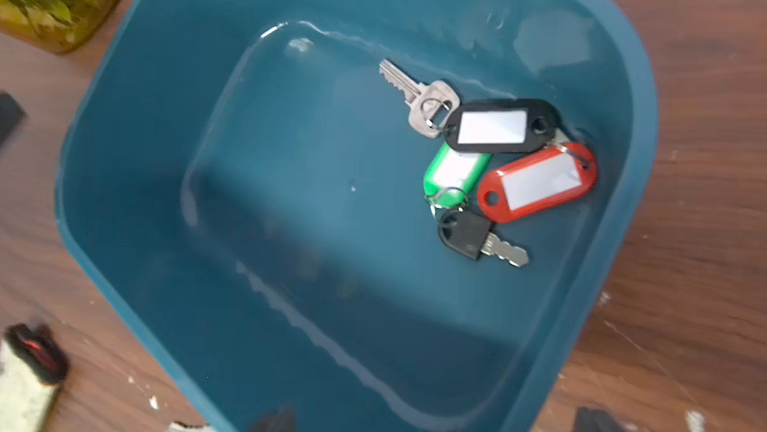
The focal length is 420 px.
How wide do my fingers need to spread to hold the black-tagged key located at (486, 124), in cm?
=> 2.2 cm
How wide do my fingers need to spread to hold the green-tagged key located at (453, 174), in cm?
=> 2.1 cm
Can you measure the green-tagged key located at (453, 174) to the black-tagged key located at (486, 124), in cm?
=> 2.5 cm
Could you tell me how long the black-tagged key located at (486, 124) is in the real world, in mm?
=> 50 mm
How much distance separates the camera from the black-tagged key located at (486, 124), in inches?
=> 7.3 in
